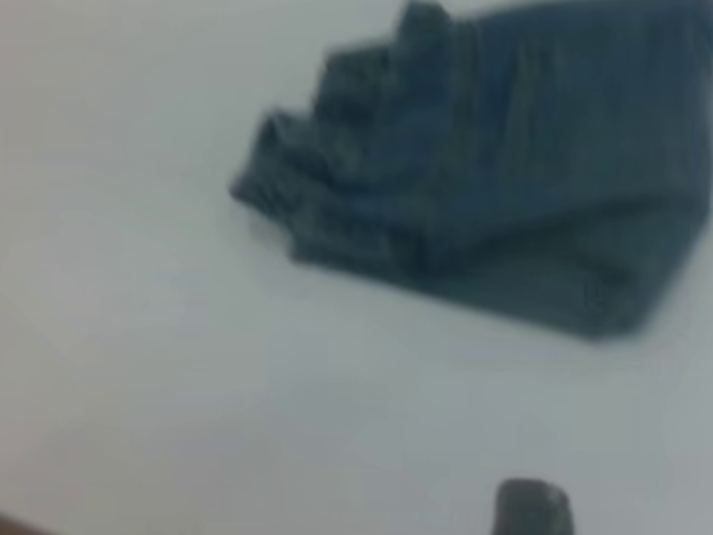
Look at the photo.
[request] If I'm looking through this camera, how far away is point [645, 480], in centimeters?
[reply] About 58.7 cm
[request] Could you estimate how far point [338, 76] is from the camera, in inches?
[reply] About 29.9 in
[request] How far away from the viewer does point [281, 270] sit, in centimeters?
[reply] About 72.4 cm
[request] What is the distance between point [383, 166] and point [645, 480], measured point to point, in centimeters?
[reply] About 24.7 cm
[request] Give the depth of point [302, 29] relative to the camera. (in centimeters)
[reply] About 85.2 cm
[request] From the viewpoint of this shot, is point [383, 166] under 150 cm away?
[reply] Yes
